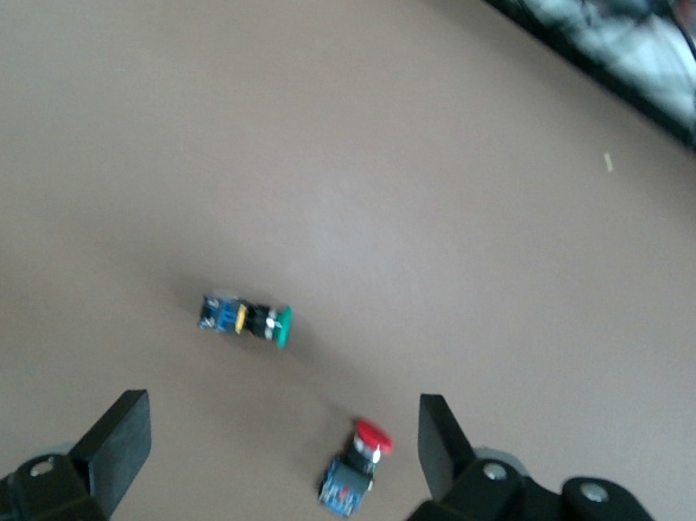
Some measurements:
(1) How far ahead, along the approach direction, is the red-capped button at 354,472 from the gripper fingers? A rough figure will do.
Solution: ~9 in
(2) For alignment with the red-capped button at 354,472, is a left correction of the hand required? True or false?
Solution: false
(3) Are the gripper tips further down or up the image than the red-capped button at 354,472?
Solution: up
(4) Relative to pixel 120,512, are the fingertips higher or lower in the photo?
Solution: higher
